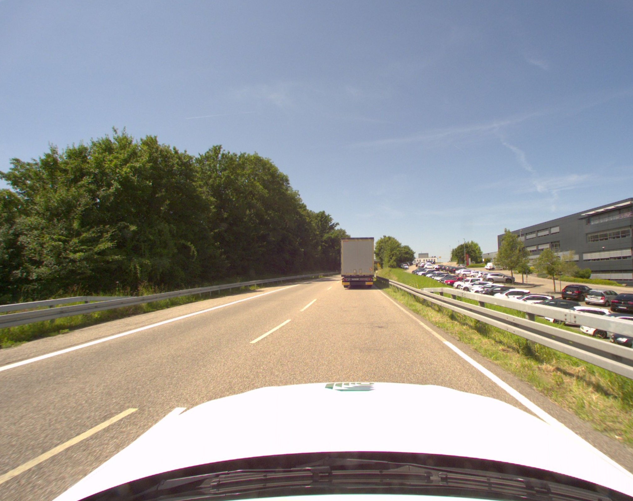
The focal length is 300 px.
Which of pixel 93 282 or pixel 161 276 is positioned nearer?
pixel 93 282

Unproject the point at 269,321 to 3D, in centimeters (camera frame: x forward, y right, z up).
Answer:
(926, -140, -214)

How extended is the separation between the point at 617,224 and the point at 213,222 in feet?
201

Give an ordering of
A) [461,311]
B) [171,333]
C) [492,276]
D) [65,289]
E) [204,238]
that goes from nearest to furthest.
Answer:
[461,311] < [171,333] < [65,289] < [204,238] < [492,276]

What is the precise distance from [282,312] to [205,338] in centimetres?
424

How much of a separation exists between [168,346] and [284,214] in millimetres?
39132

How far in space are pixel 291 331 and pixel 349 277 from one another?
689 inches

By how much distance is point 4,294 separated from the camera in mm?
14606

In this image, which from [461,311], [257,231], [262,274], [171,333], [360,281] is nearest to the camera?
[461,311]

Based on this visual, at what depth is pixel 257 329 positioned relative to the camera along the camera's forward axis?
7.93m

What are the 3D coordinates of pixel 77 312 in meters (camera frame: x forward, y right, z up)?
(10.43, -7.63, -1.98)

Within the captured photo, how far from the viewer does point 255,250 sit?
34908 millimetres

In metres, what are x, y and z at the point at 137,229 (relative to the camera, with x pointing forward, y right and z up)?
(19.63, -10.78, 1.23)

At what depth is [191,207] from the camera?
2575 centimetres

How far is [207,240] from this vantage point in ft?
89.8

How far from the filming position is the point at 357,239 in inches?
886

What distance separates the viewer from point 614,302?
2411cm

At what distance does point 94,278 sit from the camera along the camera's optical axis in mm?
16575

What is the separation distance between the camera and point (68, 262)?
15.7 m

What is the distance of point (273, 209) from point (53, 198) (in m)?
29.5

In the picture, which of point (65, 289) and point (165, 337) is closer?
point (165, 337)

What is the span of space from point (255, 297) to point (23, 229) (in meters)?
11.6

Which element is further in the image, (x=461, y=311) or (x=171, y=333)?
(x=171, y=333)
